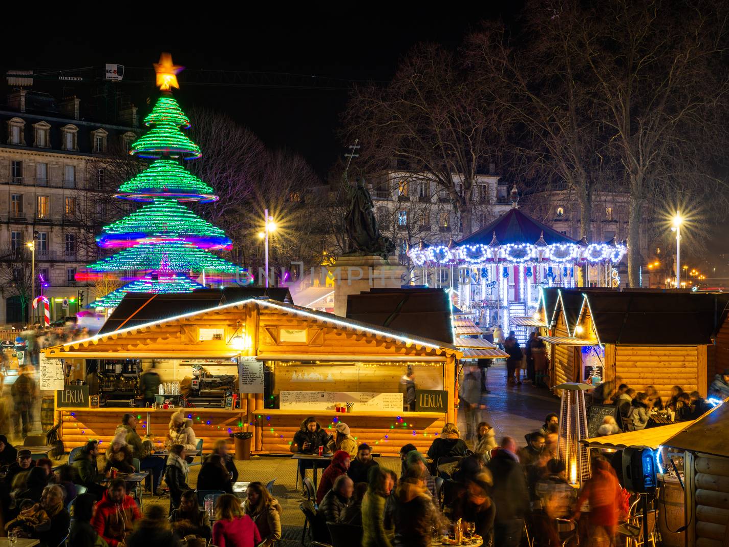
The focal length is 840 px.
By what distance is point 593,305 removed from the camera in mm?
18610

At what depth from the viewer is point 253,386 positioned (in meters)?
14.6

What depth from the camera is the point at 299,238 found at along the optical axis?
47.8m

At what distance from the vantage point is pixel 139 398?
15.3m

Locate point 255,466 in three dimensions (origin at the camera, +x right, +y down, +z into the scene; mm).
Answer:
(-1785, 3170, 13795)

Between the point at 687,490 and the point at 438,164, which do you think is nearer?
the point at 687,490

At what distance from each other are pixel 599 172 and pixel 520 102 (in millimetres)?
4364

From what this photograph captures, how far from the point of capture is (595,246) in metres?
28.7

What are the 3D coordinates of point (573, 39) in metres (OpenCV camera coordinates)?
(7.20, -8.05, 29.13)

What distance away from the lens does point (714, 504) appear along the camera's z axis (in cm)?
785

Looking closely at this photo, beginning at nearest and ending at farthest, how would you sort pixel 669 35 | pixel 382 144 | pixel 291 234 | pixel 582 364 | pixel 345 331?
pixel 345 331, pixel 582 364, pixel 669 35, pixel 382 144, pixel 291 234

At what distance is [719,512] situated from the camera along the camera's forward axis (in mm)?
7820

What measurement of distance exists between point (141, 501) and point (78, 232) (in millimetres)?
52128

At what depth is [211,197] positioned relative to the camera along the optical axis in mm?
21085

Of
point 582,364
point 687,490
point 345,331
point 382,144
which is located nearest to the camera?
point 687,490

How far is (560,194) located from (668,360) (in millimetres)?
27947

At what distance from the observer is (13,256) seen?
189ft

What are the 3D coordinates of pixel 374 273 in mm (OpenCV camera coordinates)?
(289, -7, 23257)

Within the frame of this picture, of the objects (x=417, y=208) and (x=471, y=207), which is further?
(x=417, y=208)

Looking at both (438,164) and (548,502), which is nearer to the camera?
(548,502)

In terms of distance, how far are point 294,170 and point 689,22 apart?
26.2m

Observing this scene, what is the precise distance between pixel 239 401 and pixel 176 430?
279 centimetres

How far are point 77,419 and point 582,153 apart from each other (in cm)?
2296
